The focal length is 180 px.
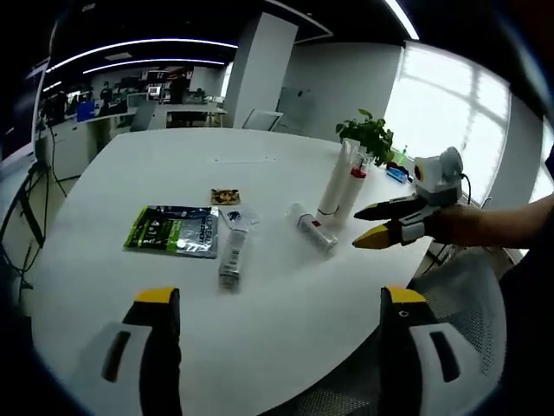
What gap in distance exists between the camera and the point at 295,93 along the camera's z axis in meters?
3.155

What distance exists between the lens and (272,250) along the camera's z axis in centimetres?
29.4

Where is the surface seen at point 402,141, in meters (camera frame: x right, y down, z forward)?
(1.667, -0.905, 1.980)

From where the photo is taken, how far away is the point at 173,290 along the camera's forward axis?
0.086m

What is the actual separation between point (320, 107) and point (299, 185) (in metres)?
2.923

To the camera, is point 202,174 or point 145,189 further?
point 202,174

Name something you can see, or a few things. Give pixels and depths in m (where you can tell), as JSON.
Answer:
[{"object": "clear sachet", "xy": [238, 217]}, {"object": "red-collared pump bottle", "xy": [351, 189], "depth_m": 0.358}, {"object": "silver tube", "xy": [230, 256], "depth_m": 0.224}, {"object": "white tube", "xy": [332, 184], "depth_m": 0.331}, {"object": "round white table", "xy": [260, 321], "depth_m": 0.186}, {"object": "green sachet pack", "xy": [170, 231], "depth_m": 0.260}]

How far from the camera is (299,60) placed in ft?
9.480

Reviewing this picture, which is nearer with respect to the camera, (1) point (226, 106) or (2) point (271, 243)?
(2) point (271, 243)

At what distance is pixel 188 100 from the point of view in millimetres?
2762

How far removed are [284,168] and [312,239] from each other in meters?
0.361

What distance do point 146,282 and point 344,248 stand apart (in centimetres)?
34.4

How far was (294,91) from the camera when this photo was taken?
3157 millimetres

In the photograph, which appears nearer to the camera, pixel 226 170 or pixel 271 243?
pixel 271 243

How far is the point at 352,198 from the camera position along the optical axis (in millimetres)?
370

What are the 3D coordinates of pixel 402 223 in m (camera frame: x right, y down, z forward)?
(0.157, 0.020, 0.195)

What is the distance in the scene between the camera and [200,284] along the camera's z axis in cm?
20.6

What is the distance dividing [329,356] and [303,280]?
121 millimetres
